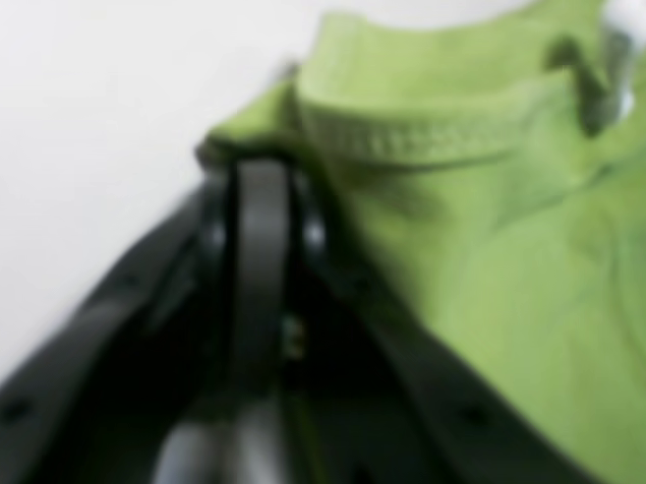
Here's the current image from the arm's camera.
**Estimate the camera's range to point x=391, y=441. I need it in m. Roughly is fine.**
0.07

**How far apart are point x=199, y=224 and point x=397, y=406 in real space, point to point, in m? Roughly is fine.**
0.05

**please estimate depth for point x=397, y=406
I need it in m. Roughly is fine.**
0.07

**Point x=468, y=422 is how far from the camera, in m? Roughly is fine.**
0.06

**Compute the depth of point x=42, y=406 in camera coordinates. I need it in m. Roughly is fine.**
0.06

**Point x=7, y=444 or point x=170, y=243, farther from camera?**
point x=170, y=243

